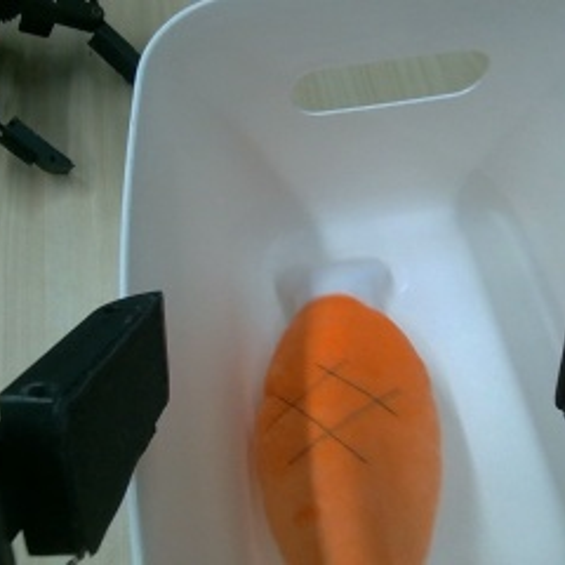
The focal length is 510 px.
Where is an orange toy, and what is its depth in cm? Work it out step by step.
Location: (344, 429)
Endpoints: (257, 429), (439, 429)
Size in pixels = 439 - 257 = 182 px
Actual size ≈ 7.6 cm
Depth = focal length · actual size / size in pixels = 510 · 7.6 / 182 = 21.3 cm
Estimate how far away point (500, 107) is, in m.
0.245
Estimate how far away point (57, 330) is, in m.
0.283
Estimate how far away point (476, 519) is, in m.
0.236
